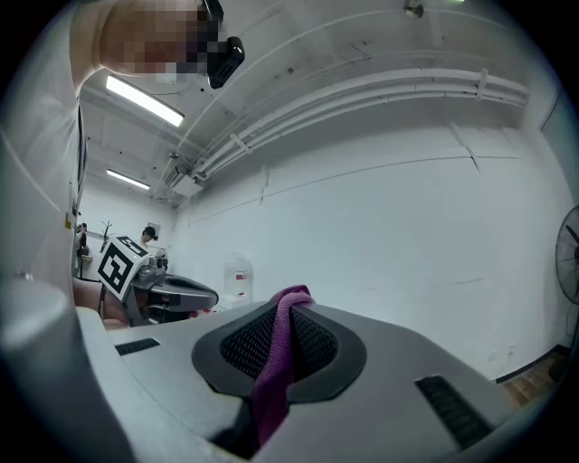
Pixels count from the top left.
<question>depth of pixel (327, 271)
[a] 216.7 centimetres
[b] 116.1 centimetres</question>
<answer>[b]</answer>
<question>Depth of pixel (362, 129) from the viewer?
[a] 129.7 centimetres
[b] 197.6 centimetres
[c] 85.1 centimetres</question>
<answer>[a]</answer>
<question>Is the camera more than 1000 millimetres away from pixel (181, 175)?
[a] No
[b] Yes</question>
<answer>[b]</answer>
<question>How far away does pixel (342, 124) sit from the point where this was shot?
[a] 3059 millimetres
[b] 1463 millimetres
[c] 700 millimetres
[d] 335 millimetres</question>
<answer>[b]</answer>
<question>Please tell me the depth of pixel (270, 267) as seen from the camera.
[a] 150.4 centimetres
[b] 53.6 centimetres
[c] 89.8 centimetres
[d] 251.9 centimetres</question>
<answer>[a]</answer>
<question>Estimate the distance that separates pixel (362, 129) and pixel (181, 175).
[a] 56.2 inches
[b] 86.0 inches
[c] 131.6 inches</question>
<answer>[c]</answer>
